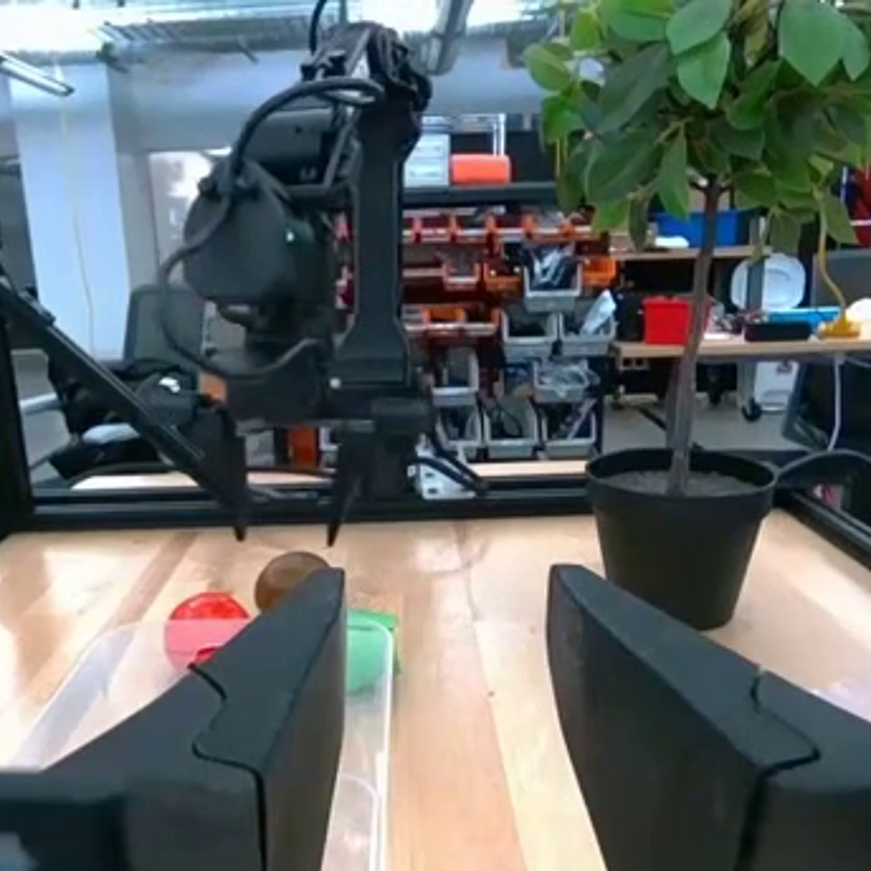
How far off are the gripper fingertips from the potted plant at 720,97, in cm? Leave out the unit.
36.8
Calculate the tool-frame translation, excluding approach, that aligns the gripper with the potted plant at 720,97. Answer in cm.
15.6 right, then 8.0 up
